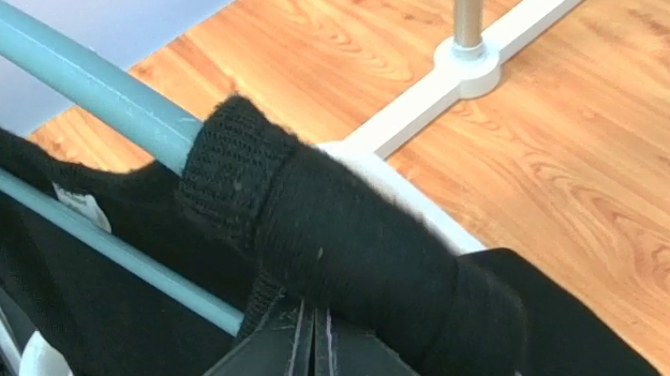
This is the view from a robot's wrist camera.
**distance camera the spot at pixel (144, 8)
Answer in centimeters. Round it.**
77 cm

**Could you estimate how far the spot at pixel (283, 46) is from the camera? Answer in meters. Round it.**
0.72 m

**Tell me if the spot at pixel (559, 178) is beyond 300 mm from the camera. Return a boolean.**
true

